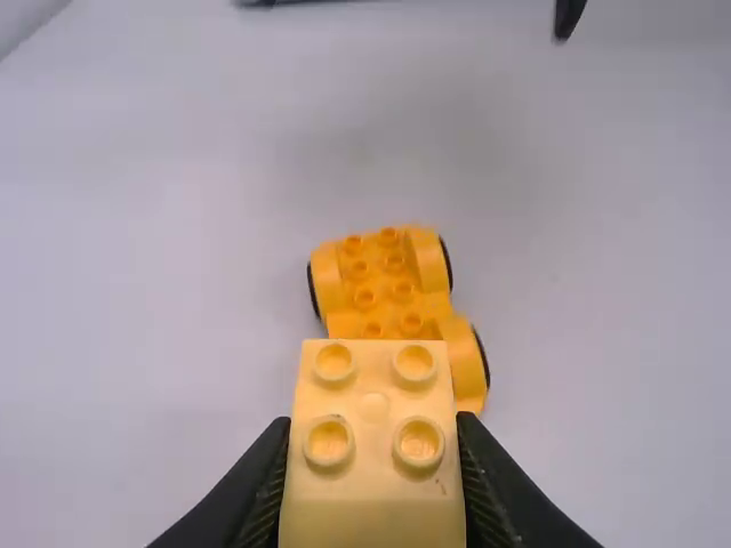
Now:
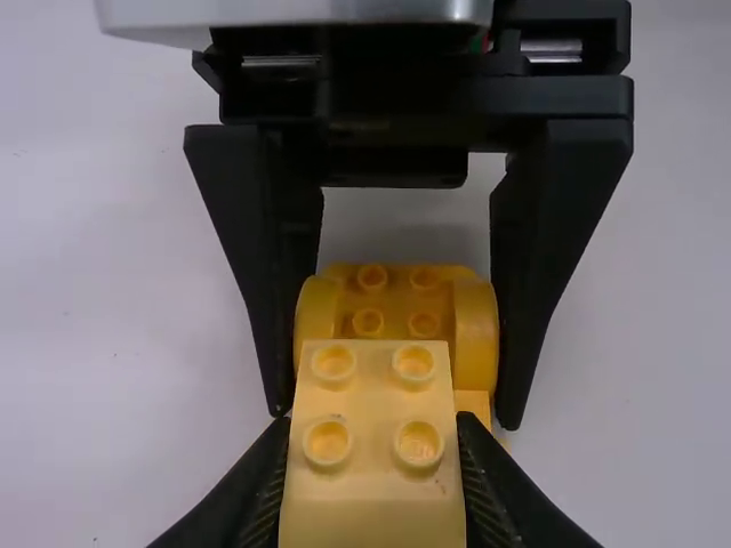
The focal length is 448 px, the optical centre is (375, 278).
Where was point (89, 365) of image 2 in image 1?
[247, 302]
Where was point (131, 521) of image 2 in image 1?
[290, 396]
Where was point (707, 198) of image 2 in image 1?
[713, 190]
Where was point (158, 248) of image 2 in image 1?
[285, 224]
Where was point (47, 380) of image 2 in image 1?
[220, 311]
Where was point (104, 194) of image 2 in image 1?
[240, 186]
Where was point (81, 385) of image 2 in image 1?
[243, 314]
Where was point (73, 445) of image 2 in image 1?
[244, 351]
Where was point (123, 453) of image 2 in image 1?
[279, 357]
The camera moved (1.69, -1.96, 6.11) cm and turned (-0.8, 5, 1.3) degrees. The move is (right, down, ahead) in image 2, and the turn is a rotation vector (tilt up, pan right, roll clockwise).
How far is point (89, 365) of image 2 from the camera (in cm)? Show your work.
Match in image 1: (247, 302)
Lens distortion: small
Without the rotation = (247, 302) rotated by (0.8, -5, -1.3) degrees = (204, 300)
Parallax in x = 204 - 89 = 115 px
Pixels from centre = 204 - 375 = -171 px
Depth = (focal length × move right - pixels from centre × move ahead) / parallax = (448 × 1.69 - (-171) × 6.11) / 115 = (757.12 - (-1044.81)) / 115 = 1801.93 / 115 = 15.7 cm
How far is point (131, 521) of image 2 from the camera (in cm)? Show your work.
Match in image 1: (290, 396)
Lens distortion: small
Without the rotation = (290, 396) rotated by (0.8, -5, -1.3) degrees = (252, 394)
Parallax in y = 394 - 521 = -127 px
Pixels from centre = 394 - 278 = 116 px
Depth = (focal length × move down - pixels from centre × move ahead) / parallax = (448 × (-1.96) - 116 × 6.11) / (-127) = (-878.08 - 708.76) / (-127) = -1586.84 / (-127) = 12.5 cm
